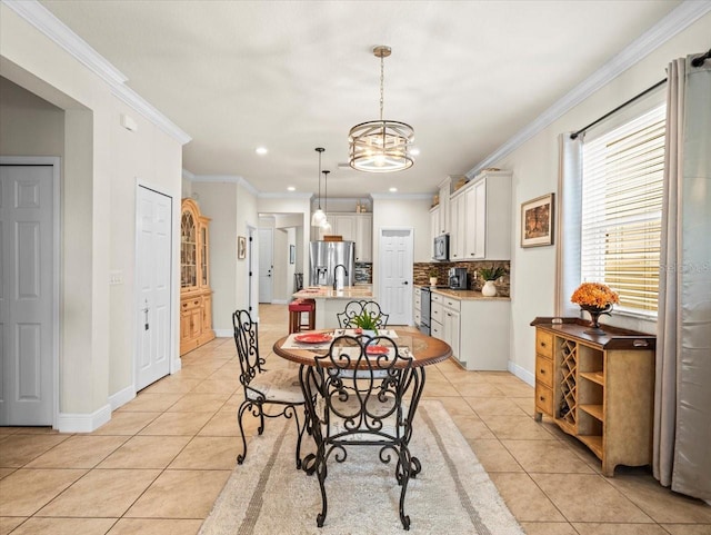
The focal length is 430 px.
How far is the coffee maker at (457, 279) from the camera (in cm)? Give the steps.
Endpoints: (458, 267), (458, 289)
Physical span ≈ 35.1 cm
Span in pixels = 289 − 267 = 22 px
Depth = focal length × physical span / span in pixels = 430 × 35.1 / 22 = 686.0 cm
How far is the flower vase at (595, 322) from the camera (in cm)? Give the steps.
Endpoints: (580, 306), (612, 306)
Physical span ≈ 21.9 cm
Span in pixels = 612 − 580 = 32 px
Depth = focal length × physical span / span in pixels = 430 × 21.9 / 32 = 294.3 cm
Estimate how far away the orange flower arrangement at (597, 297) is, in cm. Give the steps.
Endpoints: (571, 295), (619, 300)
Physical span ≈ 31.8 cm
Span in pixels = √((619 − 571)² + (300 − 295)²) = 48 px
Depth = focal length × physical span / span in pixels = 430 × 31.8 / 48 = 284.9 cm
